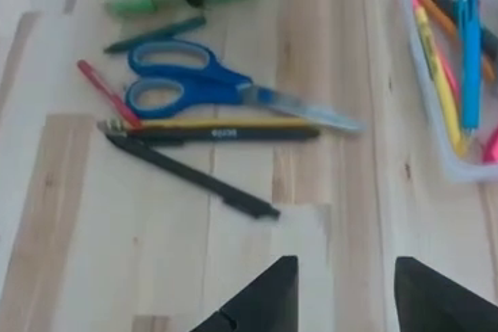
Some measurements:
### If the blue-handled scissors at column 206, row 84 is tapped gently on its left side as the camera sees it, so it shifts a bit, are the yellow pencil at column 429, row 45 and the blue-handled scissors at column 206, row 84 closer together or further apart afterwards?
closer together

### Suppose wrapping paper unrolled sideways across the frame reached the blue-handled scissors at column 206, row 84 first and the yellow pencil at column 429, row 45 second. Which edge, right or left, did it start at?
left

